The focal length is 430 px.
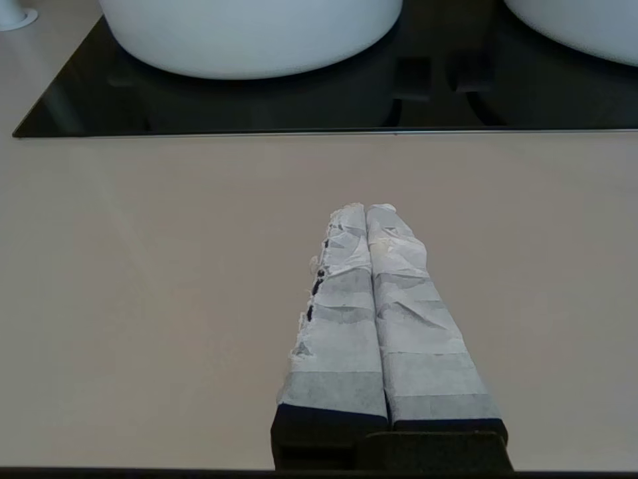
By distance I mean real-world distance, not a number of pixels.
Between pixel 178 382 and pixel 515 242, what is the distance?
22.5cm

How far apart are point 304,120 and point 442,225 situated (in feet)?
0.51

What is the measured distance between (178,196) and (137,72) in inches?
7.33

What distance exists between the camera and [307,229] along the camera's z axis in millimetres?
298

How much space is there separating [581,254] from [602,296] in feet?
0.10

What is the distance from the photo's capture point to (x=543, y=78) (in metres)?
0.40

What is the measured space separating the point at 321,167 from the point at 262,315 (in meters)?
0.13

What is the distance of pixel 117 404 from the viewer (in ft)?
0.75

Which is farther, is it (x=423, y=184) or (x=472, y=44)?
(x=472, y=44)

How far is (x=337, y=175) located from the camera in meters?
0.33

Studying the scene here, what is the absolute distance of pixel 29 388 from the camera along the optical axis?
0.777 ft

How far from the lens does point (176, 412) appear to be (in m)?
0.23

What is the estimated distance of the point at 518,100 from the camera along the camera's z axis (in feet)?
1.24

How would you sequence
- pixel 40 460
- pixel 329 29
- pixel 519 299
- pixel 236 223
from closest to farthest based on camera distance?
pixel 40 460 → pixel 519 299 → pixel 236 223 → pixel 329 29

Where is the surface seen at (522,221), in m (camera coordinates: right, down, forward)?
(0.140, -0.013, 0.294)

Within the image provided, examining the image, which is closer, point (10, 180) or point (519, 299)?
point (519, 299)

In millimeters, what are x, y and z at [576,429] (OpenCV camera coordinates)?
(128, 95, 209)

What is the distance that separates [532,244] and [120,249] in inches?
10.86

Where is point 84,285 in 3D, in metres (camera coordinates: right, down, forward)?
(-0.150, 0.030, 0.278)

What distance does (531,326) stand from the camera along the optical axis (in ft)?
0.81

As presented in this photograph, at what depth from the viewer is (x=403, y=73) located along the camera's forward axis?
0.41 m

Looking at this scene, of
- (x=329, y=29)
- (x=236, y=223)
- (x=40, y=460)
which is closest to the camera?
(x=40, y=460)
